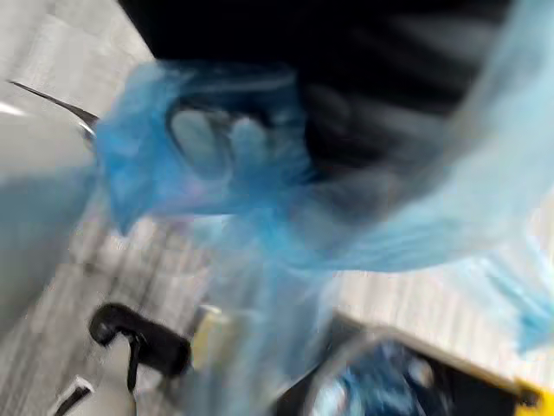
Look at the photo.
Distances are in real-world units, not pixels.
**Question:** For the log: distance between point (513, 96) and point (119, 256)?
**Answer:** 63.9 centimetres

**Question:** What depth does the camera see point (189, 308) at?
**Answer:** 59.8 centimetres

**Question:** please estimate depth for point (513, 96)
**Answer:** 15.7 centimetres

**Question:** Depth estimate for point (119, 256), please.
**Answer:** 54.7 centimetres

